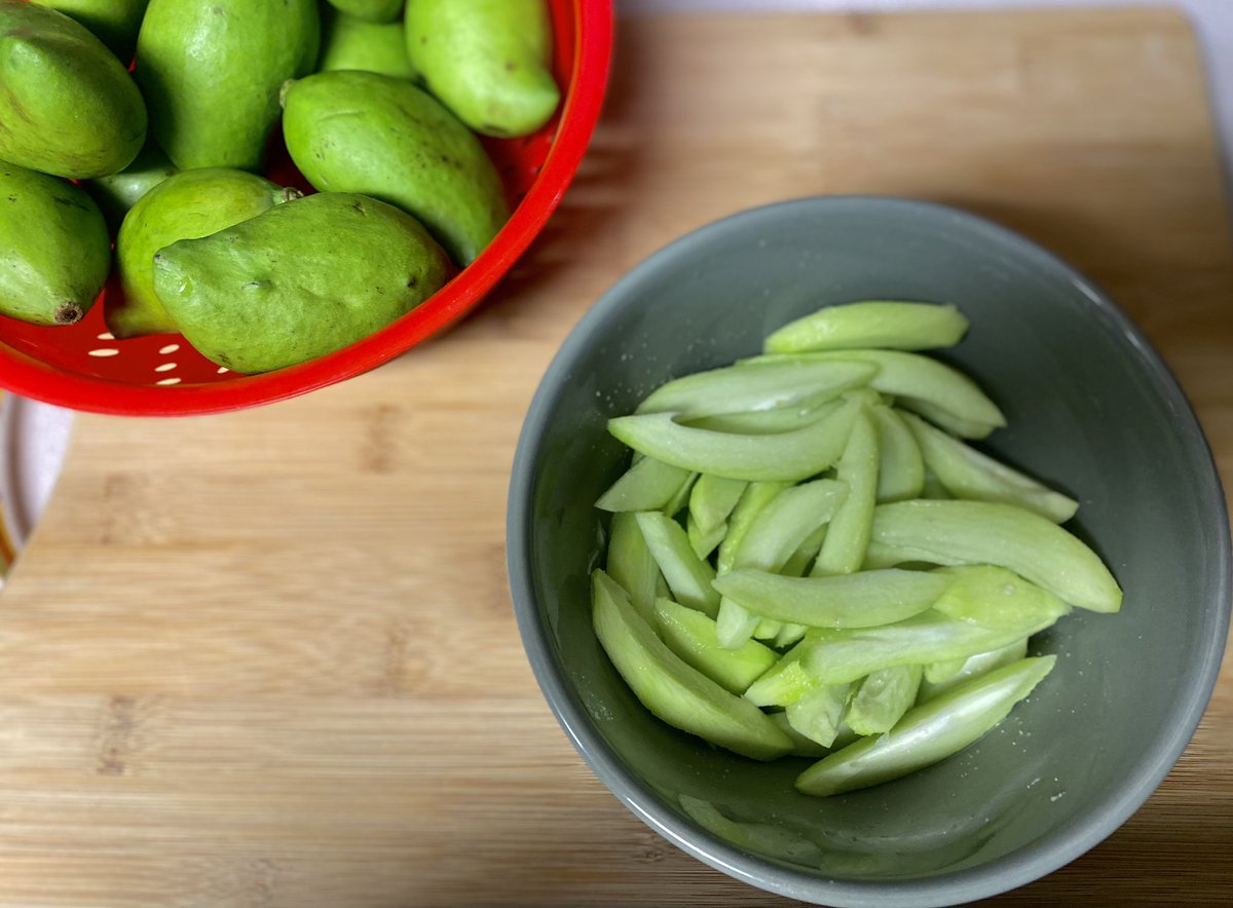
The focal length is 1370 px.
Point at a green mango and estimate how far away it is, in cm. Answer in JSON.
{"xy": [297, 281], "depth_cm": 42.1}
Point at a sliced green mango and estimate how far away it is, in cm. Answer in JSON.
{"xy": [935, 631], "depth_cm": 41.7}
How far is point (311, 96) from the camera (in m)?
0.450
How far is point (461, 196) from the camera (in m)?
0.460
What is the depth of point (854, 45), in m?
0.562
